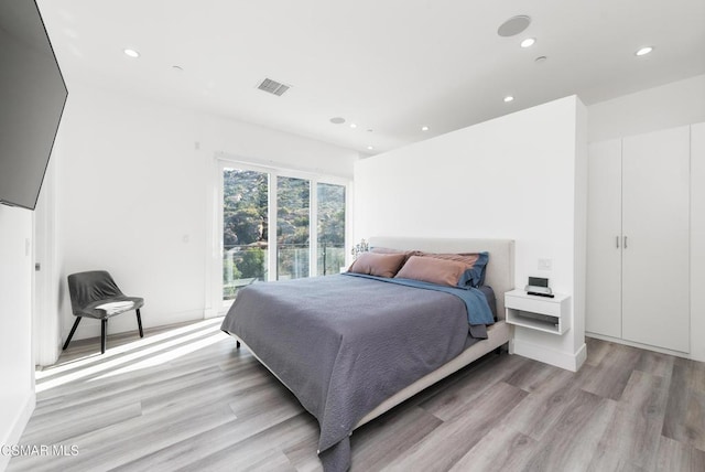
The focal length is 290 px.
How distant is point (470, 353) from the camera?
241 centimetres

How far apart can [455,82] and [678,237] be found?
262 cm

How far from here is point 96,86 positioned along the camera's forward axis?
324 cm

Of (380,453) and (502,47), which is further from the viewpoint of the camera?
(502,47)

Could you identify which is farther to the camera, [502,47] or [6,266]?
[502,47]

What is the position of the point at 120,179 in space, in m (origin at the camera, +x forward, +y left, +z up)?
(3.44, 2.72, 0.66)

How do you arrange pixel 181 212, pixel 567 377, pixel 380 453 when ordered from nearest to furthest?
pixel 380 453, pixel 567 377, pixel 181 212

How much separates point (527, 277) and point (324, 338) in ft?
7.38

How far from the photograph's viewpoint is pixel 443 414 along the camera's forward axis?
1933 millimetres

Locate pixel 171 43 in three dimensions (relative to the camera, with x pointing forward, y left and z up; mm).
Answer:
(2473, 1528, 1620)

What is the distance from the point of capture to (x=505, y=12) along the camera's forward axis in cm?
213

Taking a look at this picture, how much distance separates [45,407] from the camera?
1975 millimetres

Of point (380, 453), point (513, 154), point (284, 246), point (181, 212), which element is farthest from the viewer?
point (284, 246)

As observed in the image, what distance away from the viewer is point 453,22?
7.33 feet

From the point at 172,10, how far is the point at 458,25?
212 centimetres

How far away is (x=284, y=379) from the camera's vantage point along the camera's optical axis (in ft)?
6.42

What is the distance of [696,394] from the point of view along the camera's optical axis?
212 cm

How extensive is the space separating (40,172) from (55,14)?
1.40 m

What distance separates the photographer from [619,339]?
10.1 ft

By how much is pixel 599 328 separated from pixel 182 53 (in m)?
5.02

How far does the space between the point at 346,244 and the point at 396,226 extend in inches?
59.5

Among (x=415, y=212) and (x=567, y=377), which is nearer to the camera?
(x=567, y=377)

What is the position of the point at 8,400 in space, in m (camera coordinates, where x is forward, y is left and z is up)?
(1.60, 1.87, -0.90)
